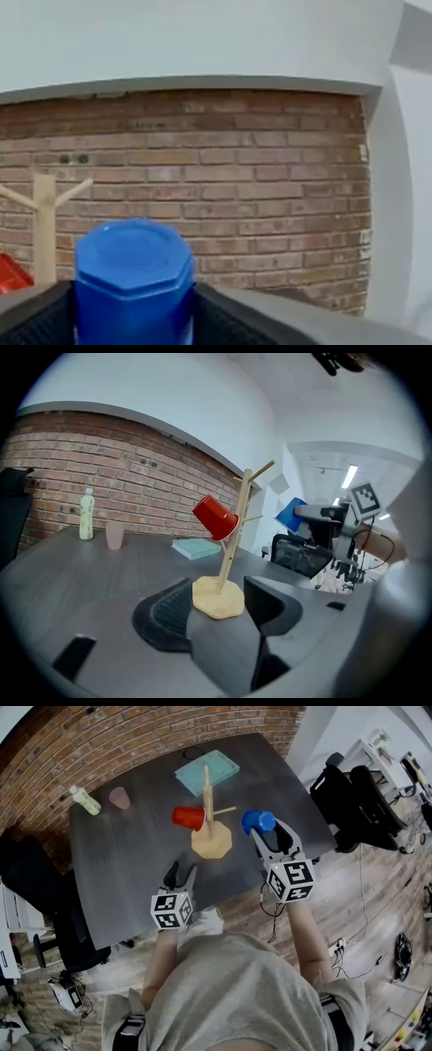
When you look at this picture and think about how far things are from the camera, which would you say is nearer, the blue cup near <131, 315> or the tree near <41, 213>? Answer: the blue cup
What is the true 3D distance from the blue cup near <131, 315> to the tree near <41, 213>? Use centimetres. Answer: around 15.3 cm
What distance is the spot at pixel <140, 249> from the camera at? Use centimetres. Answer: around 9.7 cm
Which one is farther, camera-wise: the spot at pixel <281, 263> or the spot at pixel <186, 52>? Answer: the spot at pixel <281, 263>
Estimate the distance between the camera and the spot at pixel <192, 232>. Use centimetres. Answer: around 77.6 cm
